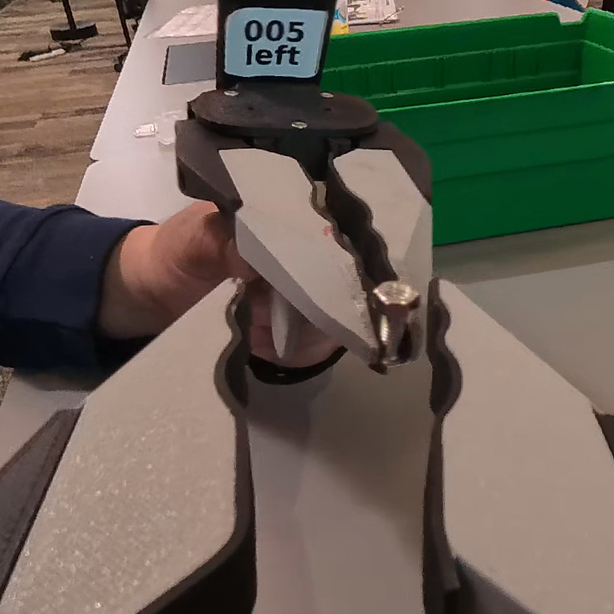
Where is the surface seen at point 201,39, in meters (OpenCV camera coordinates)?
(-0.180, -0.456, 1.090)

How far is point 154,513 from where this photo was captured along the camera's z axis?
0.076 metres

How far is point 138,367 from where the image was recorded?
103mm

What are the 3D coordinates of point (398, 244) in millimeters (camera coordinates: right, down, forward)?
(26, -17, 172)

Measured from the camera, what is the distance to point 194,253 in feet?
0.862

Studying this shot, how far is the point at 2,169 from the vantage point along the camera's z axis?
2832mm

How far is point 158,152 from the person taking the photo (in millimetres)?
634

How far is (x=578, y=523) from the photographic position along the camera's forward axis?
0.072m

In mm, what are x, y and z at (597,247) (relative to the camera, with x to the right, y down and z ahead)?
(199, -39, 408)

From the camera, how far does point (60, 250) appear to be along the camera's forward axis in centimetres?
32.9

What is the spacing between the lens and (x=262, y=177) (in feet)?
0.656

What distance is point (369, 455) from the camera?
10.82 inches
